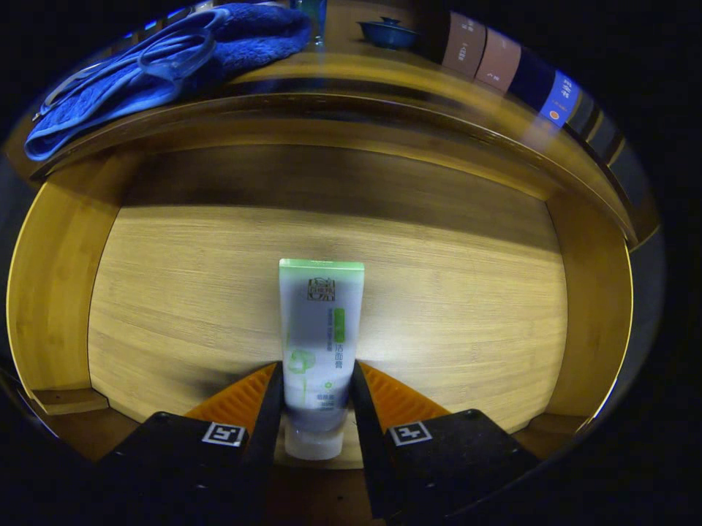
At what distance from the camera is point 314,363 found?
11.6cm

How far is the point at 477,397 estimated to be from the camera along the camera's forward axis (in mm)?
149

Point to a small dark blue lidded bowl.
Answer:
(388,32)

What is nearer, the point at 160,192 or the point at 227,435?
the point at 227,435

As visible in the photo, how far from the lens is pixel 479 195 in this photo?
20.8 centimetres

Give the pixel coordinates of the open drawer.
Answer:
[65, 292]

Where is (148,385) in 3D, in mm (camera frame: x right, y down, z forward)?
(-159, 114, 114)

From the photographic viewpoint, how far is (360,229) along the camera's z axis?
178 millimetres

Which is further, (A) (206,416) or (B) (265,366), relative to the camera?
(B) (265,366)

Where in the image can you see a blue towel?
(255,33)

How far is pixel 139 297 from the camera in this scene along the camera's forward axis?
135 mm

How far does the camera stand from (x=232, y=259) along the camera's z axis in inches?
6.21

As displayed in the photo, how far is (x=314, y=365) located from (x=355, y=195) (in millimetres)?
146

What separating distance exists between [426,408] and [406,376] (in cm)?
6.6

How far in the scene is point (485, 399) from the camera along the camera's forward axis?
148mm

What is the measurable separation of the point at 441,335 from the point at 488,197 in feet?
0.54

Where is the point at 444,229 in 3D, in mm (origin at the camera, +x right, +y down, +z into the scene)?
(78, -32, 188)

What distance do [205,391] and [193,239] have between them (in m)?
0.14

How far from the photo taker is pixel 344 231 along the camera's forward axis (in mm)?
176

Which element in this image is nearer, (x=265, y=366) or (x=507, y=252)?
(x=265, y=366)
